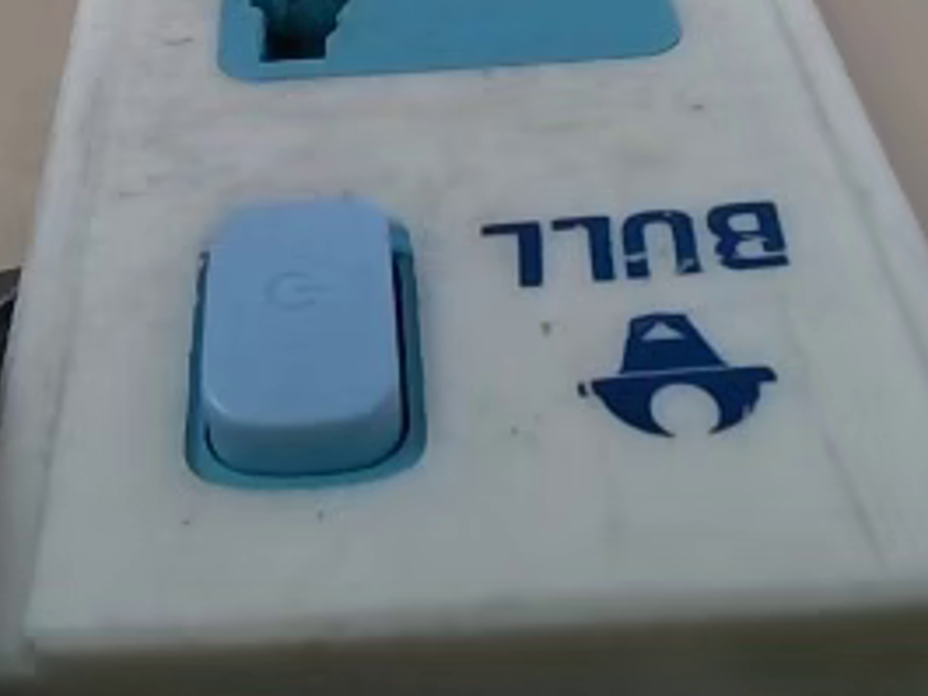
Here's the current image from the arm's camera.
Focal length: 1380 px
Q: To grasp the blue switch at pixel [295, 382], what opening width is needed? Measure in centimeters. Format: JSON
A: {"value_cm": 1.0}
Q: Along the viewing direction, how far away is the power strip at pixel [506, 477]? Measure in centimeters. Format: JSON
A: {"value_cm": 6.8}
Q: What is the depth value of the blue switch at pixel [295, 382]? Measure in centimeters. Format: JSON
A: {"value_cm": 6.9}
